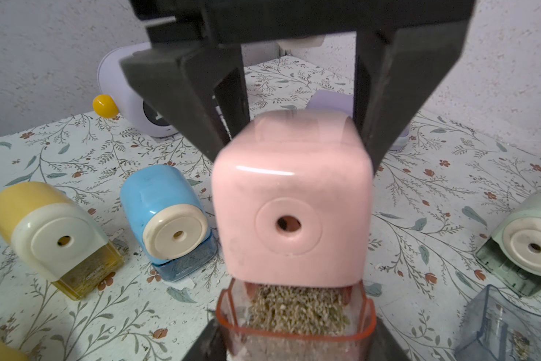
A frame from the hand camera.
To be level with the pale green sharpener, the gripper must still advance four inches.
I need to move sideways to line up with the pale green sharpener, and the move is eight inches right.
